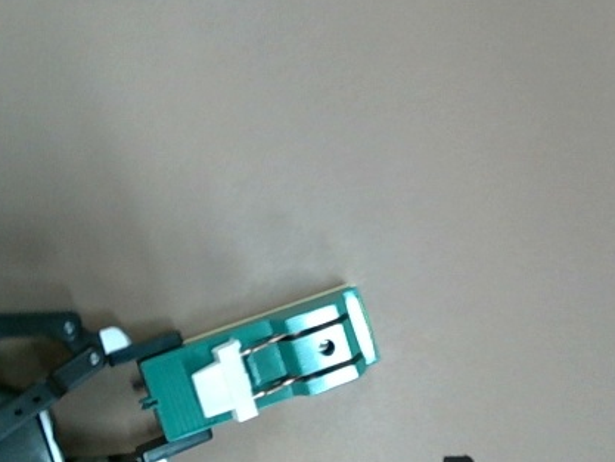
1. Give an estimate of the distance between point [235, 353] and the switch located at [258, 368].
2.1 cm.
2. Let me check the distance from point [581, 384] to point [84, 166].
32.6 cm.
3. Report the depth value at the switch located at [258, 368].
29.0 cm.
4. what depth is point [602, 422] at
35.5 cm.
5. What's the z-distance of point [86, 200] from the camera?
31.0 cm.
